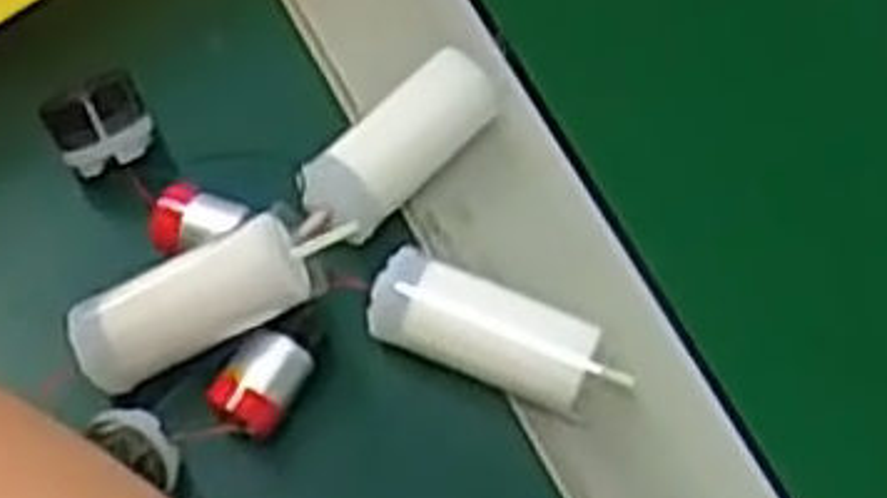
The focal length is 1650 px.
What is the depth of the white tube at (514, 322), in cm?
35.5
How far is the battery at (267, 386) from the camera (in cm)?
34.7
